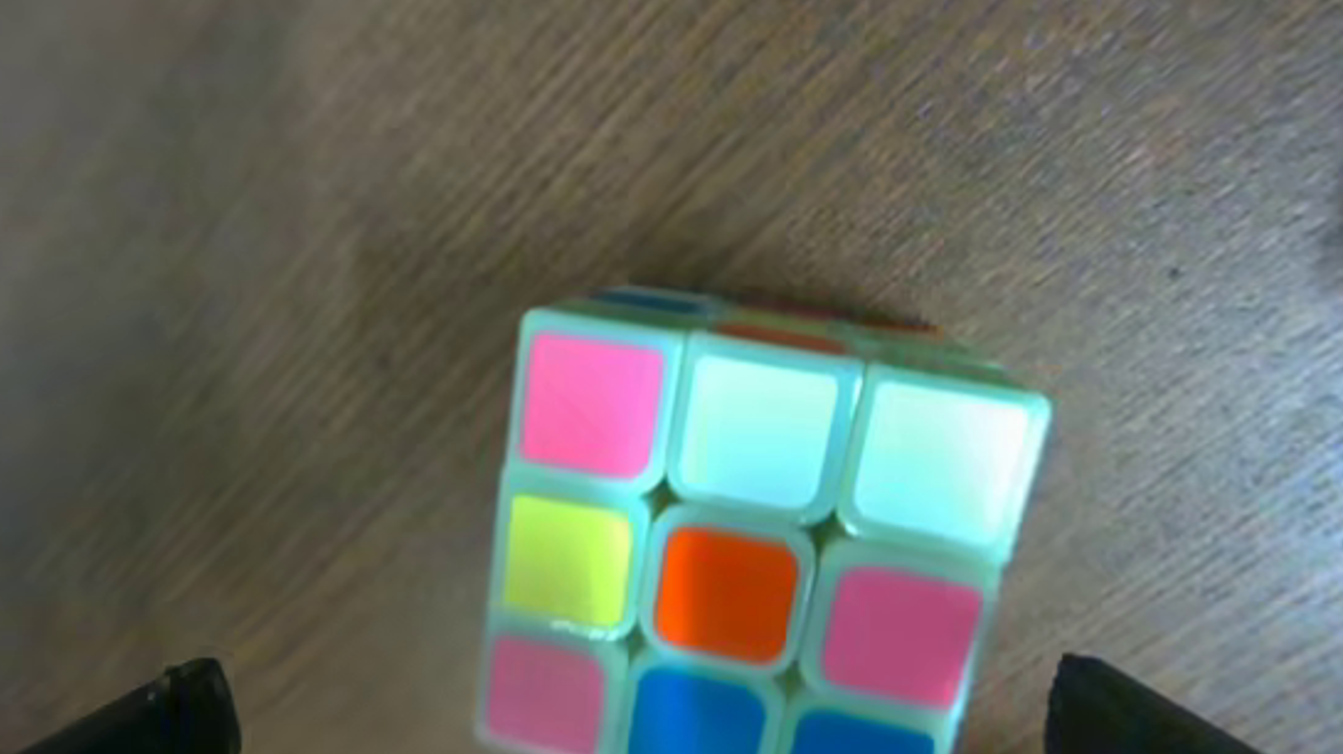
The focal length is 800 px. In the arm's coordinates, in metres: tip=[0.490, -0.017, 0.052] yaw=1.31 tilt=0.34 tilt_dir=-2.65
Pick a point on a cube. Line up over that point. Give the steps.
Cube: at (765, 597)
Where the gripper would land: (620, 703)
Error right in the image ≈ 0.017 m
Error up in the image ≈ 0.015 m
Image right, in the arm's axes = (cos(yaw), sin(yaw)) = (cos(1.31), sin(1.31)) = (0.258, 0.966)
Image up, in the arm's axes = (-sin(yaw), cos(yaw)) = (-0.966, 0.258)
Move = error right × image right + error up × image up = 0.017 × (0.258, 0.966) + 0.015 × (-0.966, 0.258) = (-0.010, 0.020) m
Target = tip + move = (0.490, -0.017) + (-0.010, 0.020) = (0.480, 0.003) m
Distance to move = √((-0.010)² + 0.020²) = 0.022 m
Lined up already (within 0.02 m)? 0.022 ≥ 0.02, so no
